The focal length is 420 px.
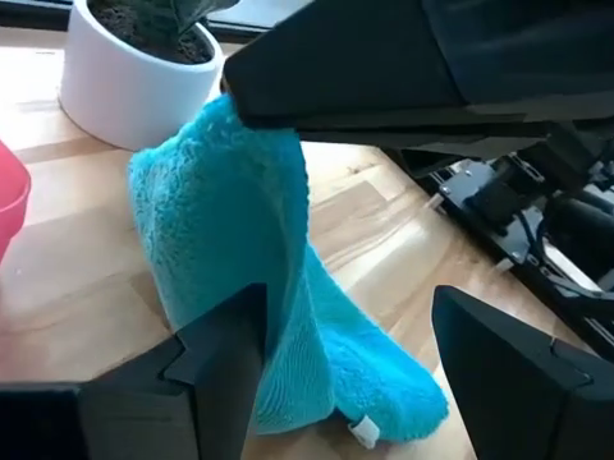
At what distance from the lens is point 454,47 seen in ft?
0.230

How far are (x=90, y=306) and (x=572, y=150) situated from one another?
449 mm

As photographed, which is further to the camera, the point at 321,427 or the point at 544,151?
the point at 544,151

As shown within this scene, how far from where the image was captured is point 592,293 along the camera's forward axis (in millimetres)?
452

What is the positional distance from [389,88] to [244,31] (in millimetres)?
522

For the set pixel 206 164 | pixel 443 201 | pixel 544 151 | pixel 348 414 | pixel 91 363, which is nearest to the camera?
pixel 206 164

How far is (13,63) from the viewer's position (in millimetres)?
304

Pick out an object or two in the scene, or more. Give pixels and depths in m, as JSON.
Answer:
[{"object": "white pot", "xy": [137, 74], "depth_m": 0.264}]

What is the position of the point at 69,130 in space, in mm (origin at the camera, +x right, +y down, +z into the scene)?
(-162, -68, 287)

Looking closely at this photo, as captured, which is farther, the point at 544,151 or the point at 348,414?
the point at 544,151

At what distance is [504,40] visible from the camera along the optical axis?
0.069 meters

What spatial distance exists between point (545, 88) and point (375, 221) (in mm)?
342

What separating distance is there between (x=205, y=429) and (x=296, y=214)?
48 millimetres

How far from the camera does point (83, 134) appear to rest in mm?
292

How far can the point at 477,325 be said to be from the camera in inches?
3.15

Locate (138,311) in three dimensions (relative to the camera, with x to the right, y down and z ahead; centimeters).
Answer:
(-9.0, 4.3, 22.4)

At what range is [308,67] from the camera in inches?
3.04

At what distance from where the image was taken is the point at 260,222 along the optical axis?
10.2cm
